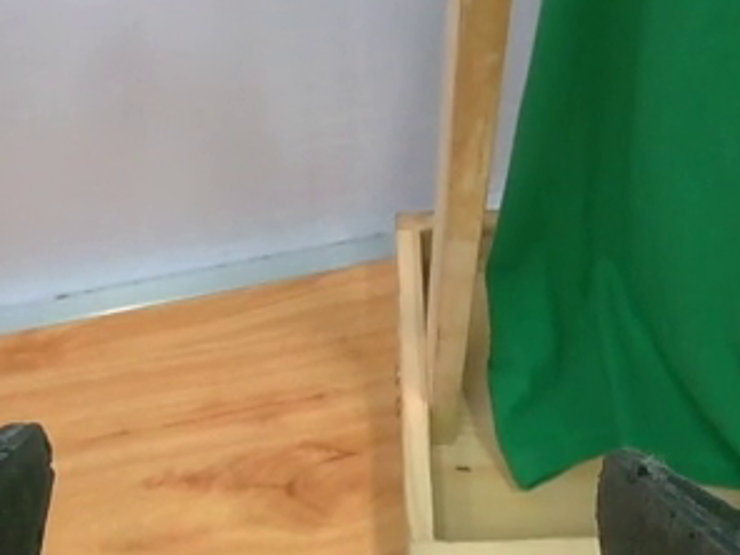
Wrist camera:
Estimate how far from the lens pixel (733, 468) is. In cm, please. A rough figure will do.
I'd say 54 cm.
Find the distance between pixel (158, 36) and the camera. In cm, please. A rough figure will do.
About 53 cm.
How far from the camera would you say pixel (243, 296) is, in cm? A rough figure will do.
About 66 cm from the camera.
I want to know how far pixel (733, 468) is from pixel (158, 36). In cm, please. A rough figure will do.
Straight line: 39 cm.
Pixel (401, 276) — depth, in cm? A rough figure will do.
Somewhere near 61 cm.
What is the Euclidean distance between pixel (243, 296) and pixel (36, 266), in cm? A rough figure will do.
About 14 cm.
Answer this for the image: pixel (36, 266) closer to the camera than pixel (521, 318)?
No
